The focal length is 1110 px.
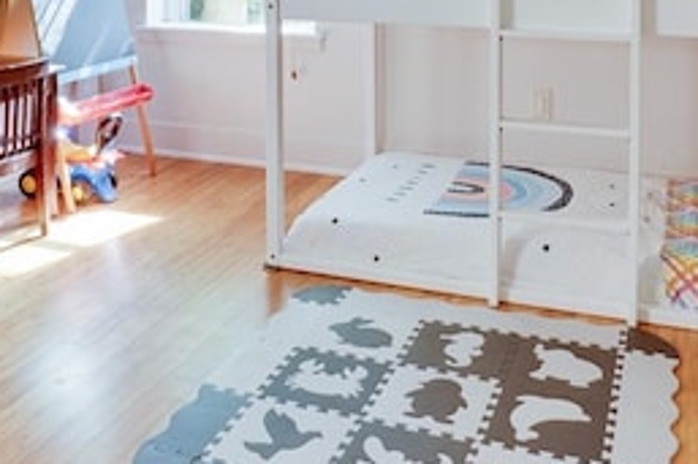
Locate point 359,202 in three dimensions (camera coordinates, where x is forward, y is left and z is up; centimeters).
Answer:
(381, -3, 11)

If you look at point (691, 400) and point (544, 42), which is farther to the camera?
point (544, 42)

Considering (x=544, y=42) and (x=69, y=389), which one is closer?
(x=69, y=389)

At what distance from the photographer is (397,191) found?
13.0 ft

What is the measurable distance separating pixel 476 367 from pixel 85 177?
210 cm

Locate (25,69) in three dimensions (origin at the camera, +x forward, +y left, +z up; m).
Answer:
(3.61, 1.08, 0.54)

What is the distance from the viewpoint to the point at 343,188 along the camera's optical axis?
3.99 m

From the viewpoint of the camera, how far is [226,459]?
2.39 m

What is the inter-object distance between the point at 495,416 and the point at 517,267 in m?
0.84

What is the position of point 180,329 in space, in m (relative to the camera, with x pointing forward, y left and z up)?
(3.11, 0.47, -0.27)

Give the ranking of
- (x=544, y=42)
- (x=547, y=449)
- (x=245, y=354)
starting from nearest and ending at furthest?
(x=547, y=449) < (x=245, y=354) < (x=544, y=42)

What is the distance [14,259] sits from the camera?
12.1ft

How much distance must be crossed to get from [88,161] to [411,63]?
1.39 m

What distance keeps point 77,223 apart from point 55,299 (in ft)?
2.73

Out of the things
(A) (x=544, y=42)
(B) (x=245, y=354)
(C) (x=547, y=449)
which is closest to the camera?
(C) (x=547, y=449)

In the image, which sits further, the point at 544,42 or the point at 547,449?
the point at 544,42

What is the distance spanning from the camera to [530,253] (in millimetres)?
3388

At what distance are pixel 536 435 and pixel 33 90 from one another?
6.97 feet

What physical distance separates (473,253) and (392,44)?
1468mm

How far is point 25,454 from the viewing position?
2.42m

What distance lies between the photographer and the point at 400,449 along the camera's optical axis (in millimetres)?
2442

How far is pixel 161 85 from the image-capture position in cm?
514

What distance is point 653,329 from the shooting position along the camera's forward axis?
3162mm
